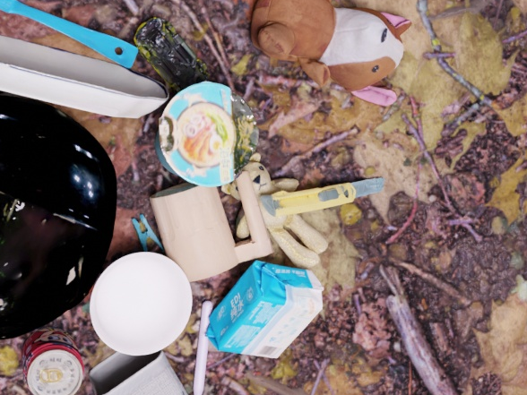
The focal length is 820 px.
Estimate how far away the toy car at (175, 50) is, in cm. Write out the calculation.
Opposite edges: (144, 21), (193, 84)
Actual size ≈ 9.3 cm
Size in pixels = √((193 − 144)² + (84 − 21)²) = 80 px
Distance from the camera = focal length × actual size ÷ size in pixels = 820 × 9.3 ÷ 80 = 95.3 cm
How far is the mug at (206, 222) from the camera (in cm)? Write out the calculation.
Opposite edges: (159, 236), (261, 208)
Actual size ≈ 12.4 cm
Size in pixels = √((261 − 159)² + (236 − 208)²) = 106 px
Distance from the camera = focal length × actual size ÷ size in pixels = 820 × 12.4 ÷ 106 = 95.9 cm
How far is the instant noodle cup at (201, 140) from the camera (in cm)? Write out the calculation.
Opposite edges: (207, 81), (207, 187)
Actual size ≈ 12.0 cm
Size in pixels = 187 − 81 = 106 px
Distance from the camera = focal length × actual size ÷ size in pixels = 820 × 12.0 ÷ 106 = 92.8 cm
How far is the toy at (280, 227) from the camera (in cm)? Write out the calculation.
Opposite edges: (226, 184), (324, 252)
Actual size ≈ 14.4 cm
Size in pixels = √((324 − 226)² + (252 − 184)²) = 119 px
Distance from the camera = focal length × actual size ÷ size in pixels = 820 × 14.4 ÷ 119 = 99.2 cm
